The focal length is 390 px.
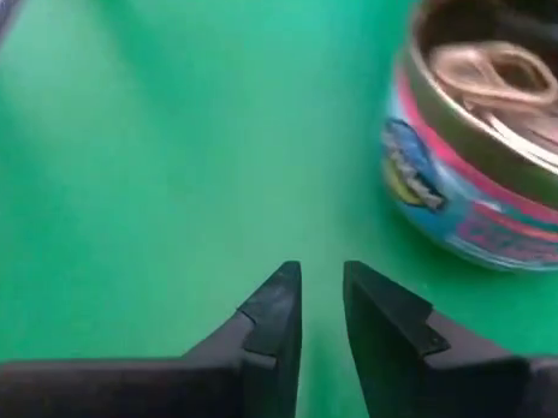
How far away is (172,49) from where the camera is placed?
230mm

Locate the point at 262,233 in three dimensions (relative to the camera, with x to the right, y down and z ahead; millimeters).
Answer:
(-6, 9, 148)

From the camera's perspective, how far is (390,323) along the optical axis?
6.9 centimetres

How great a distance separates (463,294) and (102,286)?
0.130 m

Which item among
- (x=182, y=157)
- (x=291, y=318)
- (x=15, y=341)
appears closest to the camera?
(x=291, y=318)

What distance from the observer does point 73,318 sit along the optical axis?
14.7 centimetres

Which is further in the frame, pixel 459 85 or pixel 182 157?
pixel 182 157

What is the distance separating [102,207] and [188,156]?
0.044 metres

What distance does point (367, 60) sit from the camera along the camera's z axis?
188 millimetres

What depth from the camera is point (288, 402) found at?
7.3cm

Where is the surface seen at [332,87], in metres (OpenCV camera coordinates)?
(0.025, -0.057, 0.183)

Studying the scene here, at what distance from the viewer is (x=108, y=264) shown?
0.514 ft

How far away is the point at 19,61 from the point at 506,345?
31.6 cm

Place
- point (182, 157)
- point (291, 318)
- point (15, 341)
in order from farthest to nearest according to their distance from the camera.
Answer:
1. point (182, 157)
2. point (15, 341)
3. point (291, 318)

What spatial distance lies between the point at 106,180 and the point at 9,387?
0.523 feet

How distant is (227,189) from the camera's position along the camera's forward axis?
0.164 m

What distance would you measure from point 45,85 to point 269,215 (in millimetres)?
183

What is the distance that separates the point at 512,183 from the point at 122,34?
253 mm

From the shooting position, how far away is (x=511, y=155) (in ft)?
0.270

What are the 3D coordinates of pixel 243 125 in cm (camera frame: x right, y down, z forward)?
(-1.6, -3.9, 18.2)

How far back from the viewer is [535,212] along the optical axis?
0.086 m

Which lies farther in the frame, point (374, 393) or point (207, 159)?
point (207, 159)

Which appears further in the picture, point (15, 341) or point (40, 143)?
point (40, 143)
